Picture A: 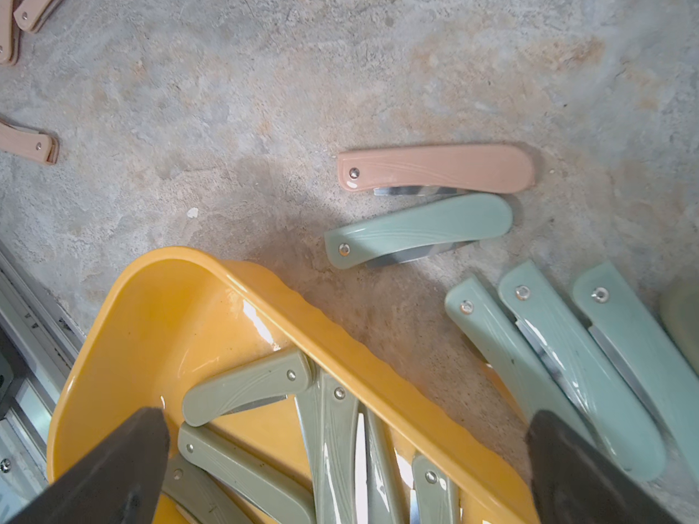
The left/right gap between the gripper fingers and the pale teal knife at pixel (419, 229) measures 3.9 centimetres right.
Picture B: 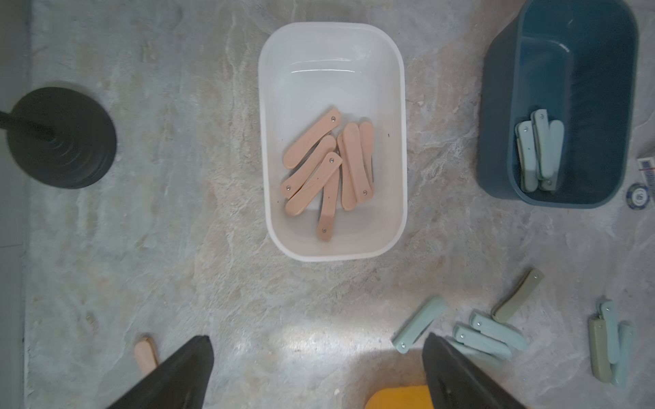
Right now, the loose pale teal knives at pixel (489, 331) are 37.0 centimetres from the gripper tips.
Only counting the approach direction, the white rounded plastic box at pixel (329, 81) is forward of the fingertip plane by 28.5 centimetres.
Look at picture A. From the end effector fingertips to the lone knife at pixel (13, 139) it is 37.0 centimetres.
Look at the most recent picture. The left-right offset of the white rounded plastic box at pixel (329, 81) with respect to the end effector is 1.4 centimetres right.
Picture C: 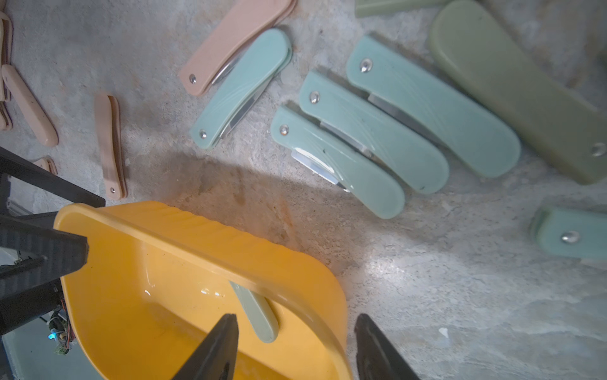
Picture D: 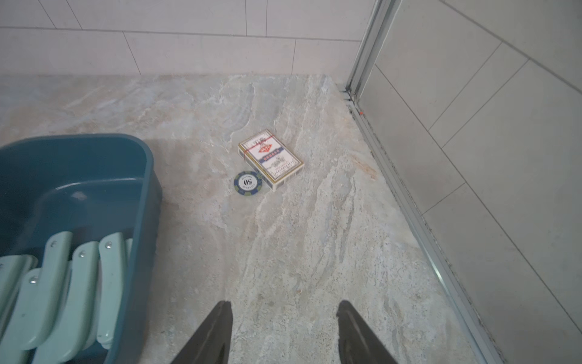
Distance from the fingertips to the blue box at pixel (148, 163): 20.8 centimetres.
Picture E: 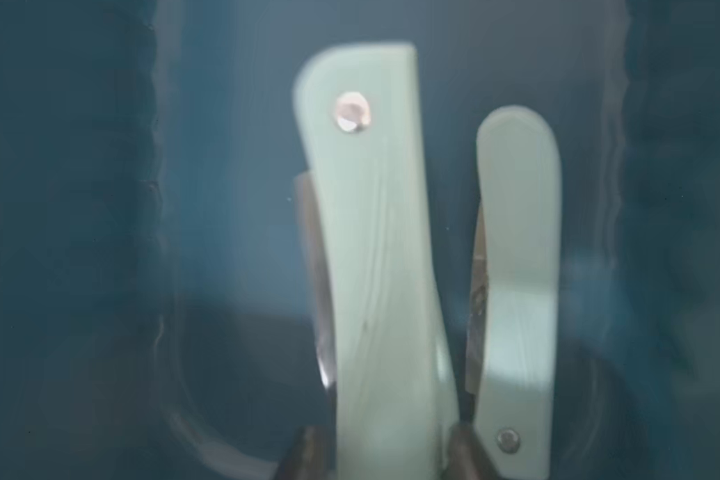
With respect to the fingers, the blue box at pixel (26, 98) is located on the left.
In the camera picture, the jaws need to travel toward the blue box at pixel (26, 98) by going up.
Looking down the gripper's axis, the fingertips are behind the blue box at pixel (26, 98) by 4.3 centimetres.
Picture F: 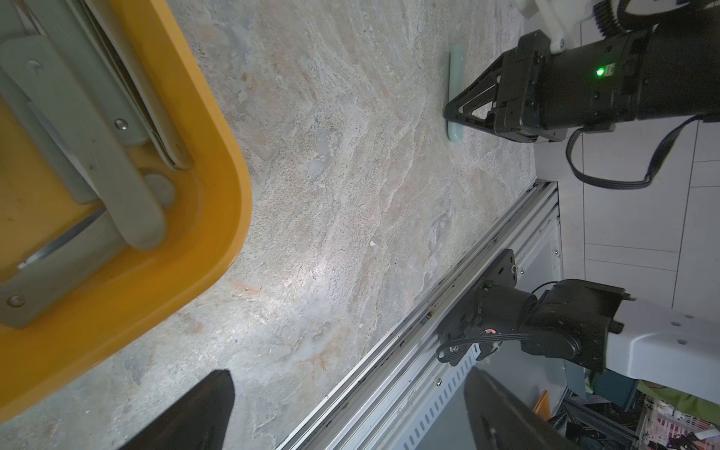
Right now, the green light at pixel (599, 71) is 27.7 centimetres from the gripper tips.
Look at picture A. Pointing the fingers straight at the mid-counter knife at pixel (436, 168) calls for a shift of 4.7 centimetres right and 1.9 centimetres up.
